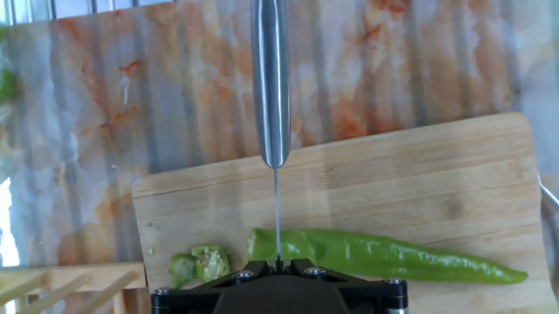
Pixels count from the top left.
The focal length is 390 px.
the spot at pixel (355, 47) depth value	345 mm
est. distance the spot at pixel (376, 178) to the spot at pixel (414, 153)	37 mm
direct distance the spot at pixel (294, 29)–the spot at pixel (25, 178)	286 mm
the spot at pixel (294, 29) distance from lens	349 mm
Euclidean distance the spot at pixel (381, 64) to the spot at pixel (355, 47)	27 mm
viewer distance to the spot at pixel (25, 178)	372 mm
